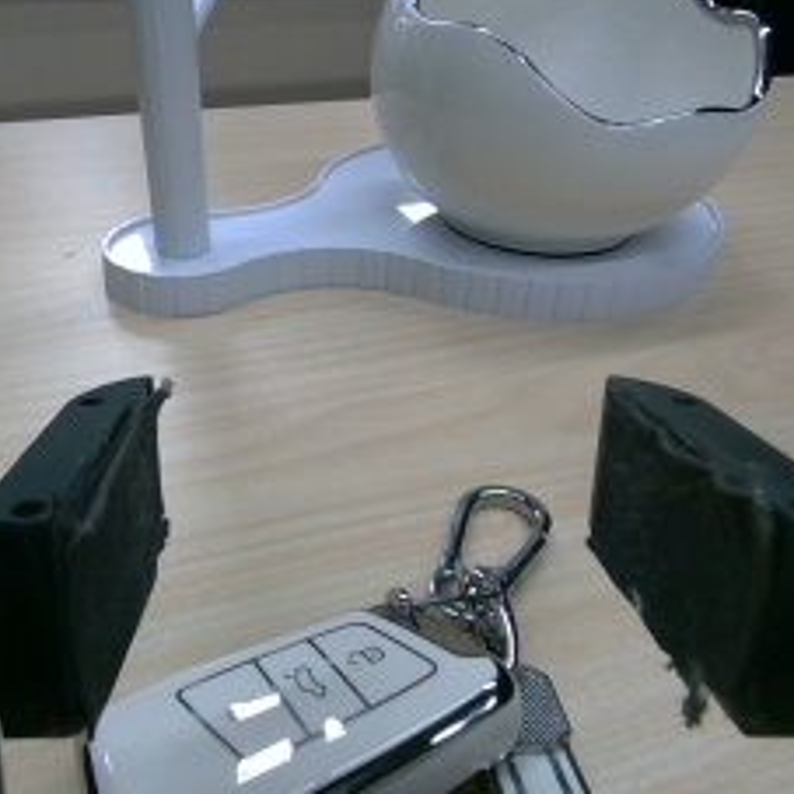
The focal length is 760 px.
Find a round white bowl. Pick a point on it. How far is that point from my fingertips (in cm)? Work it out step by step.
Where the fingertips would meet: at (383, 425), depth ≈ 11.4 cm
Round white bowl: at (536, 145), depth ≈ 22.8 cm
Ahead = object depth − fingertip depth = 22.8 − 11.4 = 11.4 cm
Right of the fingertips ≈ 5.6 cm
Down from the fingertips ≈ -7.7 cm
Total distance = √(ahead² + right² + down²) = √(11.4² + 5.6² + (-7.7)²) = 14.9 cm
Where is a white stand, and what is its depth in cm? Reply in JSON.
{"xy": [358, 232], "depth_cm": 28.3}
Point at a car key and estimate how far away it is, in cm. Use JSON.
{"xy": [365, 704], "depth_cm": 11.3}
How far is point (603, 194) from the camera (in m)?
0.24
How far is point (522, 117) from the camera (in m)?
0.23
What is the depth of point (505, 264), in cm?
26.6
